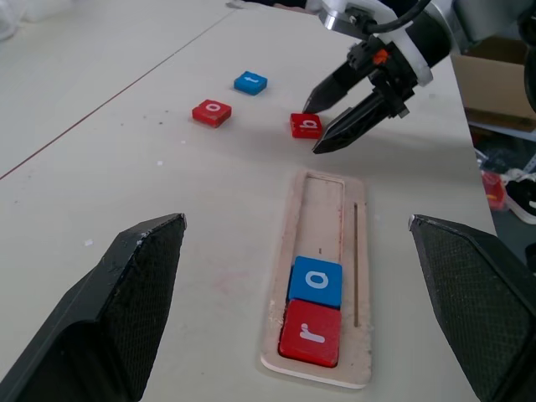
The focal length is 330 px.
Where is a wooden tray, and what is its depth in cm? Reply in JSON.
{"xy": [327, 213], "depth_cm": 25.6}
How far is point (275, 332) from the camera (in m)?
0.186
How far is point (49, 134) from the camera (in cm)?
28.6
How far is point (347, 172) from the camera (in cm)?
29.5
